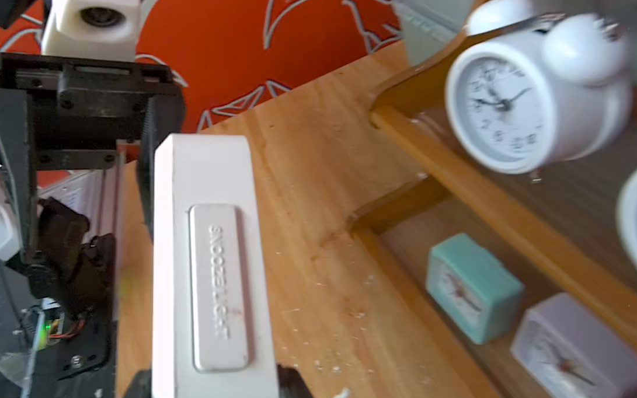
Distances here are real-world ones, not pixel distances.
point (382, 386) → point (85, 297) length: 35.8 cm
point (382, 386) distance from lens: 38.9 cm
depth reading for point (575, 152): 27.6 cm
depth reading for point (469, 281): 35.4 cm
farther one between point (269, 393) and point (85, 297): point (85, 297)
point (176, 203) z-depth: 8.8 cm
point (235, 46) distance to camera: 69.2 cm
